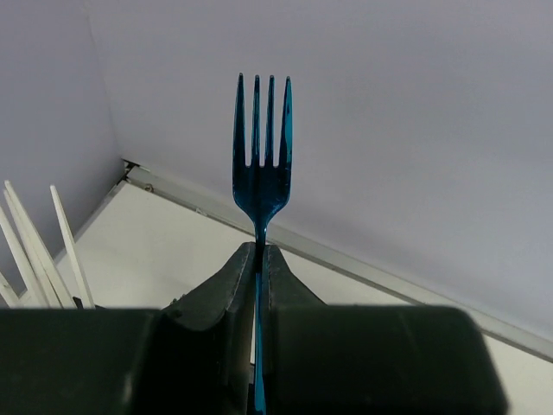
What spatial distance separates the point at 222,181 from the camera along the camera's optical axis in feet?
1.43

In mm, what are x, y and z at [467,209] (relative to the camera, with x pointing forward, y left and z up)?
(328, -190, 3)

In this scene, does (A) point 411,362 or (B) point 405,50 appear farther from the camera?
(B) point 405,50

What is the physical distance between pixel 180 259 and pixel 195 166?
4.77 inches

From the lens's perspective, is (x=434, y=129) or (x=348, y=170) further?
(x=348, y=170)

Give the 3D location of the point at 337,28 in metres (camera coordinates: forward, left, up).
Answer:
(0.249, -0.048, 0.137)

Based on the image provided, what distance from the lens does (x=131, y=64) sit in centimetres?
34.4

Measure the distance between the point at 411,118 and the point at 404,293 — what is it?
23.7 centimetres

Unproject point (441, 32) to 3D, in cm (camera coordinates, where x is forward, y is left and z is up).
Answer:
(22.7, -11.5, 12.2)

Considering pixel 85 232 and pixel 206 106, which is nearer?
pixel 206 106

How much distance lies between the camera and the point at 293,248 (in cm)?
43.7

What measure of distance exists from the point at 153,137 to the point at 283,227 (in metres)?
0.20

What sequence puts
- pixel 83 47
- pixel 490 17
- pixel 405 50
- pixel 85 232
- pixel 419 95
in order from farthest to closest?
pixel 85 232 > pixel 83 47 > pixel 419 95 > pixel 405 50 > pixel 490 17

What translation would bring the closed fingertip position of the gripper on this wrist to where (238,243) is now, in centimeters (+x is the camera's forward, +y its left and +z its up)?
(26.6, 3.8, -2.1)

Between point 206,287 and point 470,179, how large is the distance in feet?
0.95

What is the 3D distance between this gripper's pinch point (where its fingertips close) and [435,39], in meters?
0.20

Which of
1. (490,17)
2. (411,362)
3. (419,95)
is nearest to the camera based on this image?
(411,362)

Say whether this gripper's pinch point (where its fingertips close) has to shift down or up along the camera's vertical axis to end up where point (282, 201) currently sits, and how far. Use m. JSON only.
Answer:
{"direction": "up", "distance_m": 0.022}

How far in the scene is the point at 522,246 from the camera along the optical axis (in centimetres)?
33.7

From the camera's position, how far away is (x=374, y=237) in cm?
40.7

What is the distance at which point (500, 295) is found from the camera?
401 mm

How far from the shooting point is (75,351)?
0.03 meters

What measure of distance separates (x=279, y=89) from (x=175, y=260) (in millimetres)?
220

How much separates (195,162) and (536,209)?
363mm

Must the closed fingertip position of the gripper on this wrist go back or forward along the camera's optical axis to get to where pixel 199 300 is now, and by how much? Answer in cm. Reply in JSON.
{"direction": "back", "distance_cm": 6.5}

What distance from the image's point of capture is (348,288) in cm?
41.0

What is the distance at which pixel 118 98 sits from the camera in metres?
0.39
